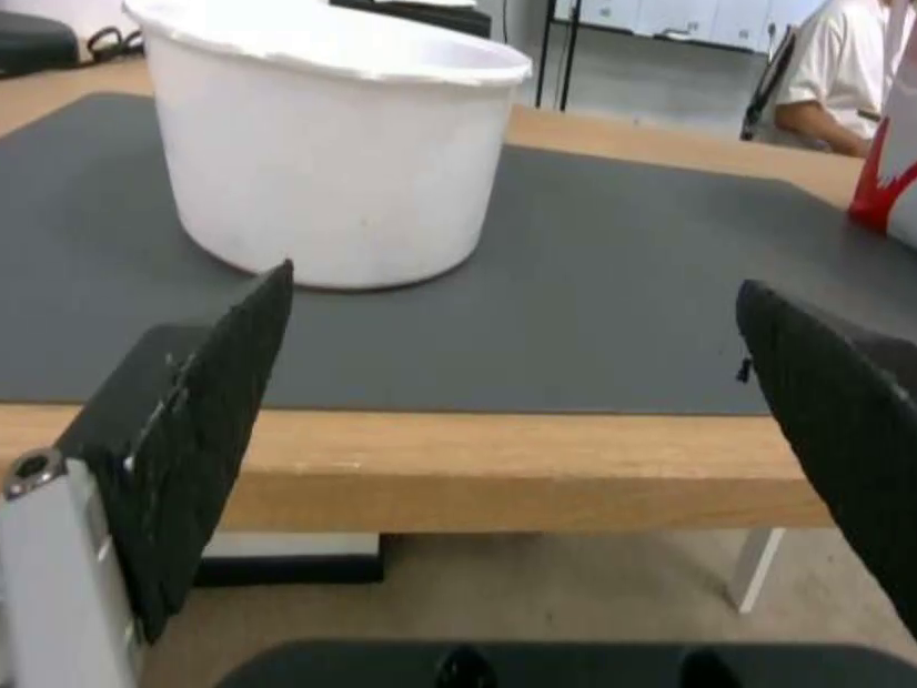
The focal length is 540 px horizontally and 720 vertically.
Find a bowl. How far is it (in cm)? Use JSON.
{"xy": [328, 134], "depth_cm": 24.9}
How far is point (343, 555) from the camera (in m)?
1.12
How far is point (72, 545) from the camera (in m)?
0.06
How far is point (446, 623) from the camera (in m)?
1.09
